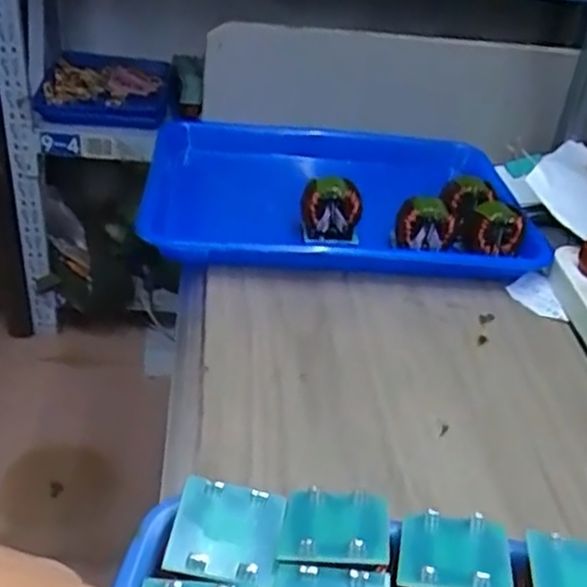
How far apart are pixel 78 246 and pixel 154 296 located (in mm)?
197

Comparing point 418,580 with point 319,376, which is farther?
point 319,376

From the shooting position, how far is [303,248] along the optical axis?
1.760 feet

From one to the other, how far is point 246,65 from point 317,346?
1.961 ft

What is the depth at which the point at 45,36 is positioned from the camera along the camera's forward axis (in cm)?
158.1

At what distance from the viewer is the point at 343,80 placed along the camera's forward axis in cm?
83.1

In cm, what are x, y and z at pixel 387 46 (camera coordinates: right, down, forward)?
(9.7, -25.5, 72.7)

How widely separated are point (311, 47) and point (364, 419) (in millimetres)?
546

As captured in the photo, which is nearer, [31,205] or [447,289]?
[447,289]

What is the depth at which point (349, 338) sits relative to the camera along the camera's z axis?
1.633 feet

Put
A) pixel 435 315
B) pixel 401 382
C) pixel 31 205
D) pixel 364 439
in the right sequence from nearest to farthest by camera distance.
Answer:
1. pixel 364 439
2. pixel 401 382
3. pixel 435 315
4. pixel 31 205

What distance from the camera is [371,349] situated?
1.601 feet

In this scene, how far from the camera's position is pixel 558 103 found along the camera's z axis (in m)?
0.821

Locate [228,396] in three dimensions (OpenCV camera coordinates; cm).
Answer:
(-4.0, 6.4, 43.5)

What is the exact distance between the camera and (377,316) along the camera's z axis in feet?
1.714

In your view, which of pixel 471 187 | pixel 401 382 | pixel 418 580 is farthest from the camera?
pixel 471 187

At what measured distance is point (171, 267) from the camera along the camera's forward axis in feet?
5.010

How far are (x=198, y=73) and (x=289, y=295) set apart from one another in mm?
1148

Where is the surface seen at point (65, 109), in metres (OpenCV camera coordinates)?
(-0.458, -0.369, 1.433)

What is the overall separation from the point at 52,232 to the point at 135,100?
0.336 meters

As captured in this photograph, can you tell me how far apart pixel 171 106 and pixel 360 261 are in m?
1.073

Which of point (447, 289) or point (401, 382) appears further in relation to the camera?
point (447, 289)

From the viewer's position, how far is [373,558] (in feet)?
0.900
